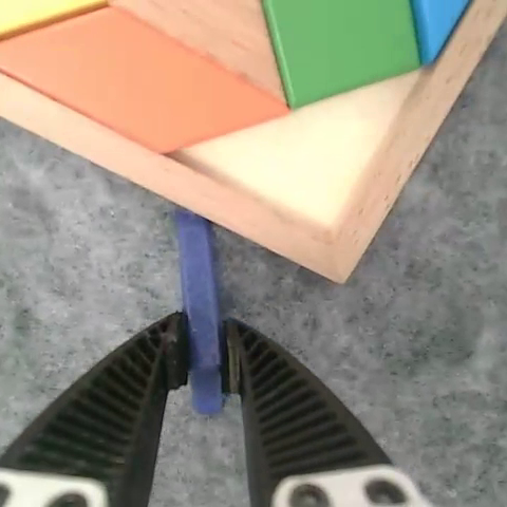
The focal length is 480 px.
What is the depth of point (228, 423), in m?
0.153
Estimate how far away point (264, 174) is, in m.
0.133
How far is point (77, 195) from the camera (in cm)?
13.1
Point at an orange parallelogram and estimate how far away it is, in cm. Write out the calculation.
Position in the image: (125, 80)
Edges: (108, 127), (158, 31)
Size in pixels = sqrt((158 - 108)^2 + (127 - 31)^2) = 108 px
Physical size: about 2.7 cm
Depth = focal length * physical size / size in pixels = 480 * 2.7 / 108 = 12.0 cm
